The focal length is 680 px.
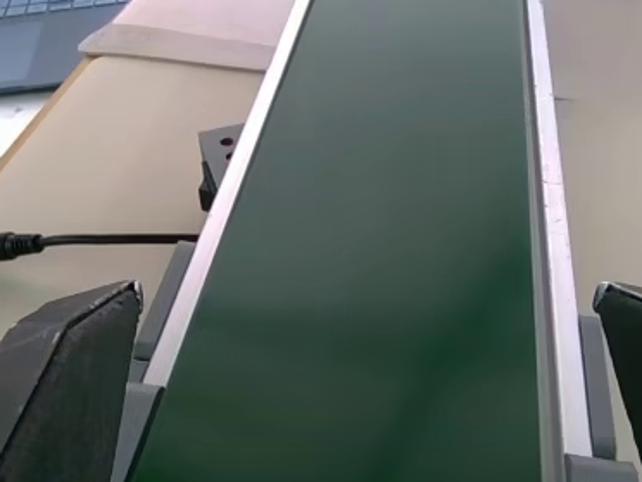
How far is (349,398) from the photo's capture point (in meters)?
0.125

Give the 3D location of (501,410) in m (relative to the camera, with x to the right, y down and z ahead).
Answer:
(0.033, 0.031, 0.123)

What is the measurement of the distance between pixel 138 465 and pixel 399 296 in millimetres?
61

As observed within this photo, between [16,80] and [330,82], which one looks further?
[16,80]

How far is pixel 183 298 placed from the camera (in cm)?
14.0

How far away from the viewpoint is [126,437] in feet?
0.377

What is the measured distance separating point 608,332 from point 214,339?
7.2cm

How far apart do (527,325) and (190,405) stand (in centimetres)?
6.9

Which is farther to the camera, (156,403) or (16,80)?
(16,80)

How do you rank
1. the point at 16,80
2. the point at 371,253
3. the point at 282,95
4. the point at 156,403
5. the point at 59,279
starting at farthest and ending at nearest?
the point at 16,80 → the point at 59,279 → the point at 282,95 → the point at 371,253 → the point at 156,403

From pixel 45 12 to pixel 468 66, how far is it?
451 millimetres

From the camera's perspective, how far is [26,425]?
0.064 m

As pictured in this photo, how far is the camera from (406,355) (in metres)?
0.131

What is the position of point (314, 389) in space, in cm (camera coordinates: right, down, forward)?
(-0.1, 2.8, 12.6)

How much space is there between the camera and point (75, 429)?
7.4cm

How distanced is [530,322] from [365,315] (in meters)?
0.034

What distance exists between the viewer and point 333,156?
17.1cm

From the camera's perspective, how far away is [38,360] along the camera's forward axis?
0.071 meters

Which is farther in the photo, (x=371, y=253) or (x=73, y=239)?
(x=73, y=239)

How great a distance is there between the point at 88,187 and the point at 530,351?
21.6 centimetres

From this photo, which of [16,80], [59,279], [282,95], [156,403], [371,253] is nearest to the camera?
[156,403]

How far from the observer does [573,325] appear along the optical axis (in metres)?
0.141

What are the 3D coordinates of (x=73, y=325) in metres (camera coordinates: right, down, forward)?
(-0.030, 0.010, 0.080)
